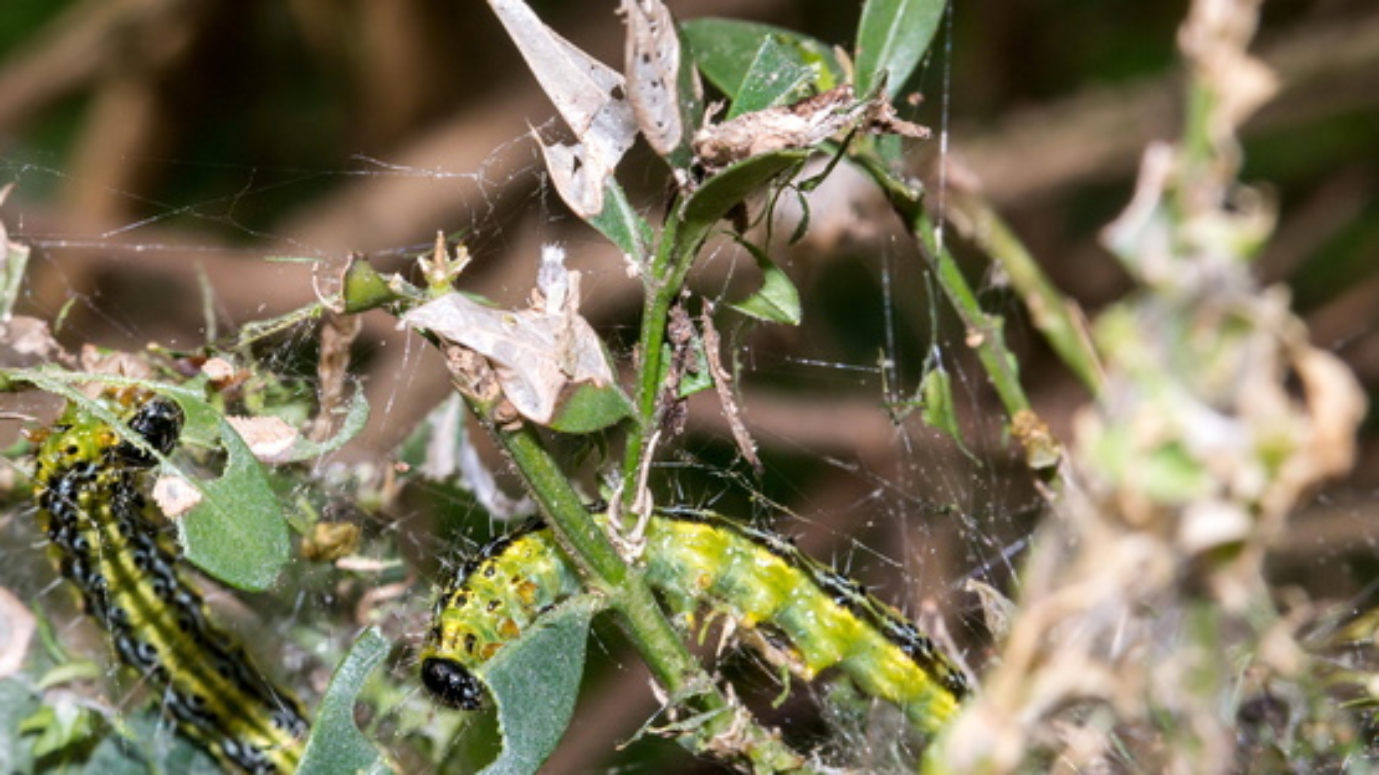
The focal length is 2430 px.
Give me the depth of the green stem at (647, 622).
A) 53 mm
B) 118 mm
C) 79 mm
B
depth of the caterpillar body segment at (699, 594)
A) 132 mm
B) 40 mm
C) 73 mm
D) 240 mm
A
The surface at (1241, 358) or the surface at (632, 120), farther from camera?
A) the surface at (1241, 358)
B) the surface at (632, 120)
B
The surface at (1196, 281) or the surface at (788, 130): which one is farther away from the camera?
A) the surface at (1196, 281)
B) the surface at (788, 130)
B
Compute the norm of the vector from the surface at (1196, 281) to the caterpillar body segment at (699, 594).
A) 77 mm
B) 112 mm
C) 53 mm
C
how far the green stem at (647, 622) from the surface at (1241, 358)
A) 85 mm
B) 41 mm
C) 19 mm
B
